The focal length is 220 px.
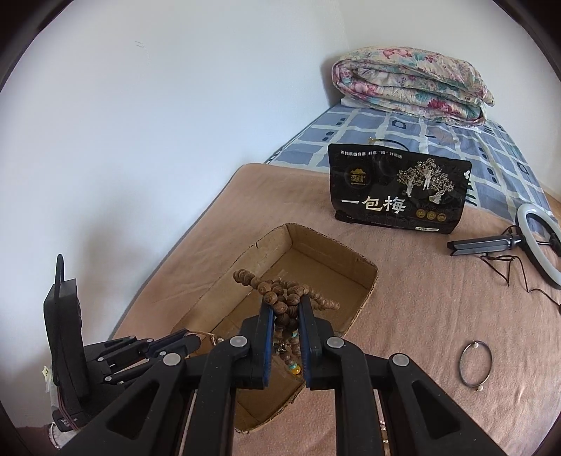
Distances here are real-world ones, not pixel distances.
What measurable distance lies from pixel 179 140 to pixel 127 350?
412 mm

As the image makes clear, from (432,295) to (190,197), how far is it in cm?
52.0

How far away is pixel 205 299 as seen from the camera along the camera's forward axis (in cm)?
28.1

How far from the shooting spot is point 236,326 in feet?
0.978

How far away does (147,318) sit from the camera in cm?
34.1

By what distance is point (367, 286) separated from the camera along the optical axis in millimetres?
288

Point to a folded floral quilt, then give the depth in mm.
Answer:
(413,84), 584 mm

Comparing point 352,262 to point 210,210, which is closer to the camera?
point 352,262

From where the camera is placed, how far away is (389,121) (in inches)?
26.46

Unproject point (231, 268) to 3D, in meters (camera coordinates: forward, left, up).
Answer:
(0.301, 0.073, -0.036)

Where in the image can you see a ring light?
(534, 244)

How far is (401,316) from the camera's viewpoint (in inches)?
10.14

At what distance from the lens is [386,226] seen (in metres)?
0.361

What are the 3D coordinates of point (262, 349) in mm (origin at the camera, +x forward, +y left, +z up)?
(76, 8, -41)

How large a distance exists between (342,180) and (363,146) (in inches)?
2.67

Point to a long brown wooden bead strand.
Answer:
(277, 290)

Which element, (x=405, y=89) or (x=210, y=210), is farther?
(x=405, y=89)

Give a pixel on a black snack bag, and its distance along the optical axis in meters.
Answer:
(397, 190), 0.304 meters

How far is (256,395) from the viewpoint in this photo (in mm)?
227

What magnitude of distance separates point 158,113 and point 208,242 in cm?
29.8

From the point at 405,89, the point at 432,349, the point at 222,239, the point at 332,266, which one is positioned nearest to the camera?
the point at 432,349

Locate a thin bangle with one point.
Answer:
(475, 362)
